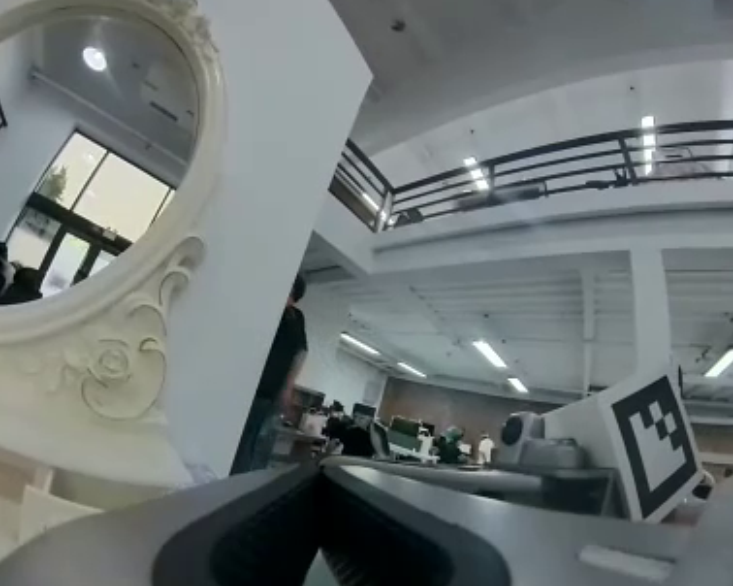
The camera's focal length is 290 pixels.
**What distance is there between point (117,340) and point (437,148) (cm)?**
453.1 cm.

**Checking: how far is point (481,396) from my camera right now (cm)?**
500.7 cm.

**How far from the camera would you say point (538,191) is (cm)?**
270.9 cm.

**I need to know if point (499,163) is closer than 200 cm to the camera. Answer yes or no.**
No.

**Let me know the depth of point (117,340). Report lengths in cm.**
31.0 cm.

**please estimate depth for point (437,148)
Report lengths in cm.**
406.3 cm.

